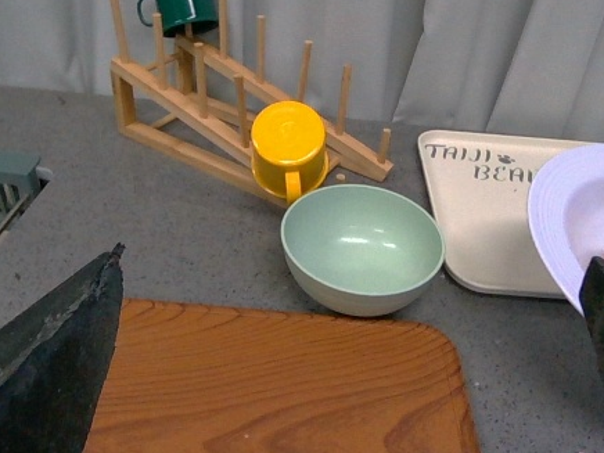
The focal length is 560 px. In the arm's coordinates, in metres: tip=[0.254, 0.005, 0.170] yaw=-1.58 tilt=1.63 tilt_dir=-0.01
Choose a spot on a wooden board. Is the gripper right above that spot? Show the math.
Wooden board: pixel (269, 402)
Going straight down, the gripper lands: below the image
Error right in the image ≈ -0.022 m
Error up in the image ≈ 0.190 m
Image right, in the arm's axes = (cos(yaw), sin(yaw)) = (cos(-1.58), sin(-1.58)) = (-0.009, -1.000)
Image up, in the arm's axes = (-sin(yaw), cos(yaw)) = (1.000, -0.009)
Move = error right × image right + error up × image up = -0.022 × (-0.009, -1.000) + 0.190 × (1.000, -0.009) = (0.190, 0.020) m
Goal = tip + move = (0.254, 0.005) + (0.190, 0.020) = (0.444, 0.025) m
Distance to move = √(0.190² + 0.020²) = 0.191 m
Lined up (within 0.02 m)? 0.191 ≥ 0.02, so no
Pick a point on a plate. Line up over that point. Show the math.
Plate: pixel (588, 214)
Going straight down, the gripper lands: below the image
Error right in the image ≈ 0.229 m
Error up in the image ≈ 0.298 m
Image right, in the arm's axes = (cos(yaw), sin(yaw)) = (cos(-1.58), sin(-1.58)) = (-0.009, -1.000)
Image up, in the arm's axes = (-sin(yaw), cos(yaw)) = (1.000, -0.009)
Move = error right × image right + error up × image up = 0.229 × (-0.009, -1.000) + 0.298 × (1.000, -0.009) = (0.296, -0.232) m
Goal = tip + move = (0.254, 0.005) + (0.296, -0.232) = (0.550, -0.227) m
Distance to move = √(0.296² + (-0.232)²) = 0.376 m
Lined up before moving (within 0.02 m)? 0.376 ≥ 0.02, so no
